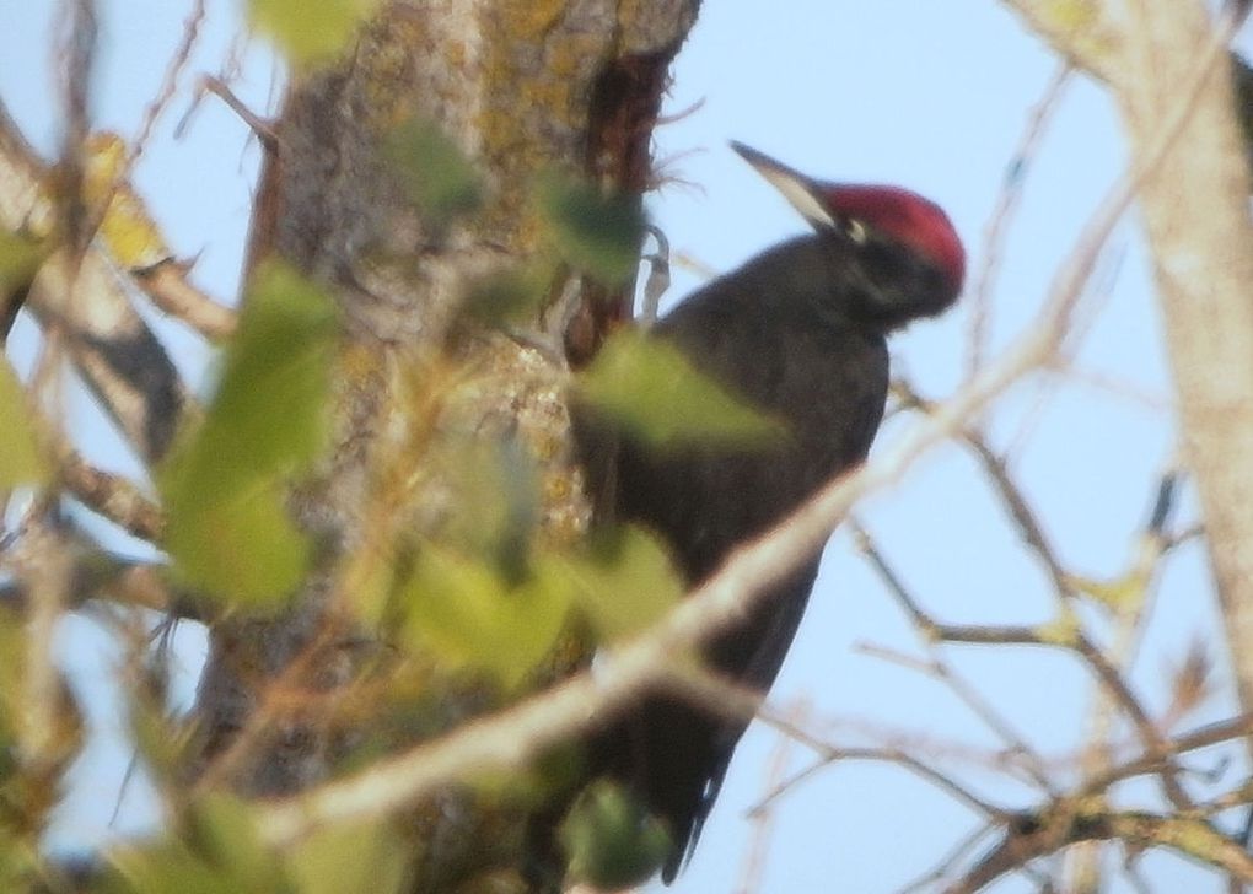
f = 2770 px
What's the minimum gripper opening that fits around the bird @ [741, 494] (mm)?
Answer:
~147 mm
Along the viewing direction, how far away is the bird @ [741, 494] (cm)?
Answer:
~150.6 cm
